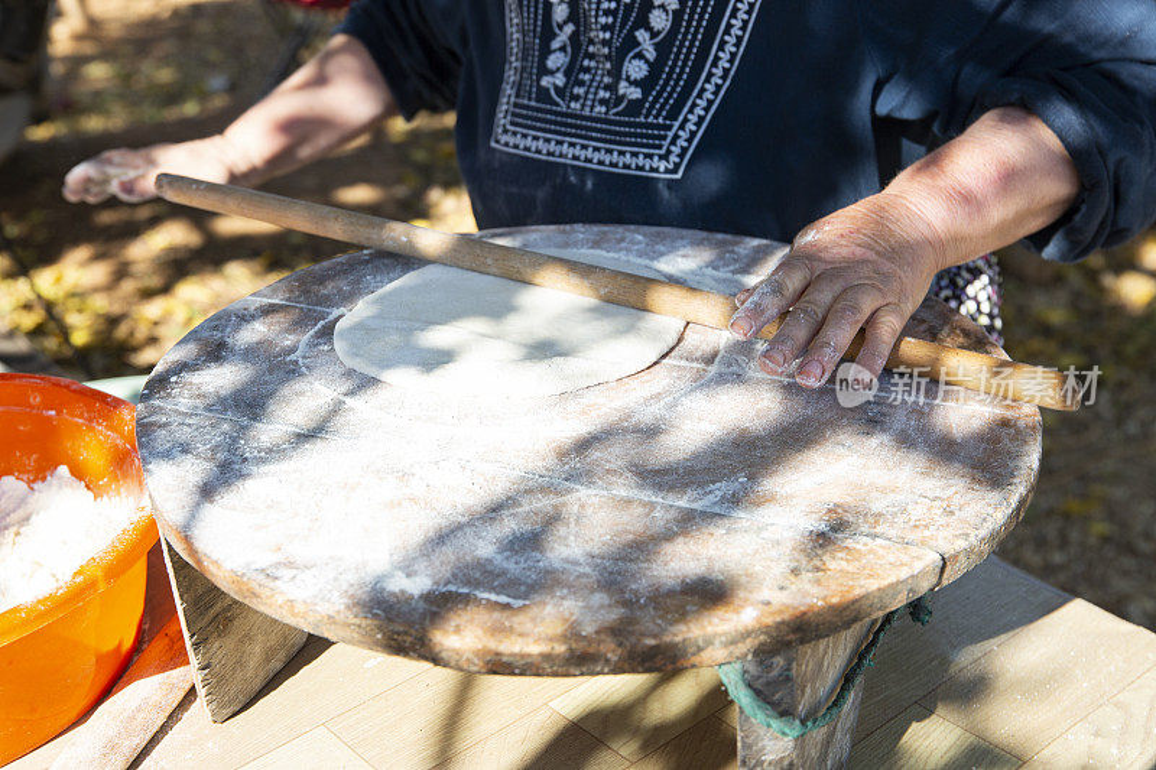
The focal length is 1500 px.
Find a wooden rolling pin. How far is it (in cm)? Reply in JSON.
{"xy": [597, 282], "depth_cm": 113.0}
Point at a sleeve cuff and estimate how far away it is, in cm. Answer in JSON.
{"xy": [1083, 155], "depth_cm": 113.2}
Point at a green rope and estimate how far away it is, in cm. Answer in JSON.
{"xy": [841, 695], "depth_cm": 99.8}
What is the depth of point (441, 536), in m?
0.887
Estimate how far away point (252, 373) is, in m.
1.065
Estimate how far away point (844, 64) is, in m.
1.246
